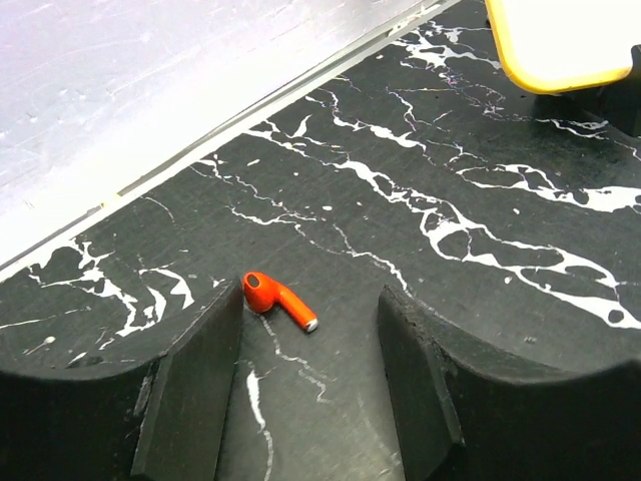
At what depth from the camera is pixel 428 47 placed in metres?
0.279

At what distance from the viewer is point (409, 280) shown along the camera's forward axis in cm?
15.9

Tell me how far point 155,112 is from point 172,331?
173mm

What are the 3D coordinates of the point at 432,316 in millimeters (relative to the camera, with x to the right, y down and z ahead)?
(33, 20, 108)

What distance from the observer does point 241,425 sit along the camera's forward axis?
0.424 ft

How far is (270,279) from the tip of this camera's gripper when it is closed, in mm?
19

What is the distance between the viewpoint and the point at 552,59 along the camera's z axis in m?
0.187

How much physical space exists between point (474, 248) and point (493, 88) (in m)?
0.129

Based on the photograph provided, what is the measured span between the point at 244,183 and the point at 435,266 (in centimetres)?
10.3

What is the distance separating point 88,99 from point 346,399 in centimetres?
18.9

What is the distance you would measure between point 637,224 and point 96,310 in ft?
0.761

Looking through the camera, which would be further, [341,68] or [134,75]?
[341,68]

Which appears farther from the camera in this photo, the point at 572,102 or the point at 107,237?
the point at 572,102

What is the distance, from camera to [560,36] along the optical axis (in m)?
0.189

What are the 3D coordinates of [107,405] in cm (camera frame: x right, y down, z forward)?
(-3.0, 2.4, 5.8)

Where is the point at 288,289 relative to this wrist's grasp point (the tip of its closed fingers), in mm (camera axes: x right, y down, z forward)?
(-8, 0, 12)

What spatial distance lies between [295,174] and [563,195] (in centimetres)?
12.8

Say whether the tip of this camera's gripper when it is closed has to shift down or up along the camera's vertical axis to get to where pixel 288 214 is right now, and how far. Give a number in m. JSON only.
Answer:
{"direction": "up", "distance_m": 0.032}

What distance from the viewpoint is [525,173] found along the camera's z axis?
0.626 feet

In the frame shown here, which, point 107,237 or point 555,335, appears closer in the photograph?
point 555,335

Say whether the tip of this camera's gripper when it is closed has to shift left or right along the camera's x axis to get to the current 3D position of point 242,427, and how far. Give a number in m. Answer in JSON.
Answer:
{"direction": "left", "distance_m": 0.021}

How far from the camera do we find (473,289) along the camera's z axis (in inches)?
6.06

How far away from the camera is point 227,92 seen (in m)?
0.257

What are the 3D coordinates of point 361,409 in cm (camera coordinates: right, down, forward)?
(1.6, 5.5, 12.9)

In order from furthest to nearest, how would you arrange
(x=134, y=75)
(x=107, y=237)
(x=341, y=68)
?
(x=341, y=68)
(x=134, y=75)
(x=107, y=237)

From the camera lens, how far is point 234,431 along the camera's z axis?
128mm

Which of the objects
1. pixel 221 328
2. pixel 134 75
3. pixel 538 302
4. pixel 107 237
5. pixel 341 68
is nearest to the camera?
pixel 221 328
